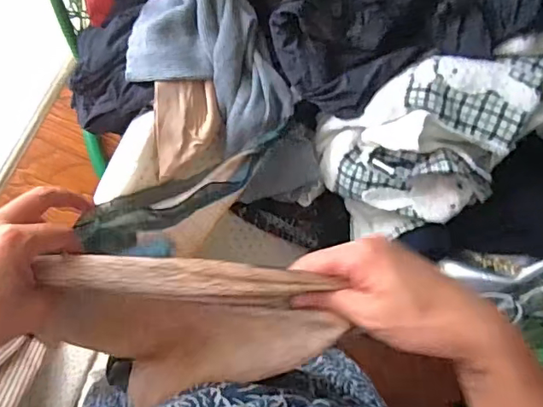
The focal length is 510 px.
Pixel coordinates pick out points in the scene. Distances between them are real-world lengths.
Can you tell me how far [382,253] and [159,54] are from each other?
52.8 cm

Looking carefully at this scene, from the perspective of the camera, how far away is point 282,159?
2.621ft

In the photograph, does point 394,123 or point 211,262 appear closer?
point 211,262

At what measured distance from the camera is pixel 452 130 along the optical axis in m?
0.724

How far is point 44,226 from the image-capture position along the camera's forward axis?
0.344m

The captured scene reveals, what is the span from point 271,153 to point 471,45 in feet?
1.014

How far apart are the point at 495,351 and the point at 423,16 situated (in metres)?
0.516

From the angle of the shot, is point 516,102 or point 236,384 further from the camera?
point 516,102

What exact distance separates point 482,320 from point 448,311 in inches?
0.87

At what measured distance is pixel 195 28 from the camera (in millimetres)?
756

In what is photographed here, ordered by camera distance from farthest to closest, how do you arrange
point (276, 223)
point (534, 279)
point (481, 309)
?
point (276, 223) > point (534, 279) > point (481, 309)

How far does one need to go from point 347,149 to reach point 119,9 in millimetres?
446

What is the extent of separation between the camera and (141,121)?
767 mm

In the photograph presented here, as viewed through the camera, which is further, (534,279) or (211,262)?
(534,279)

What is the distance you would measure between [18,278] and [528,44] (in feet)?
2.293

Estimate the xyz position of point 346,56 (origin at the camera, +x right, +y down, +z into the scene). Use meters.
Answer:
(0.105, -0.214, 0.742)

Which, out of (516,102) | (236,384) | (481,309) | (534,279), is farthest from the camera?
(534,279)

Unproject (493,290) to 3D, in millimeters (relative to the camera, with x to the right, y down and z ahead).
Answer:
(308, 119, 800)

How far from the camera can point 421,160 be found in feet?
2.510

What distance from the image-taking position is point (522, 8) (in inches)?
27.11

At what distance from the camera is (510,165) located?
0.853 m

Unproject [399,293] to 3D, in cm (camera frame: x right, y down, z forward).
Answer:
(7.7, 5.5, 34.0)

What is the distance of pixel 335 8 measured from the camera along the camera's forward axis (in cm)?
71.5
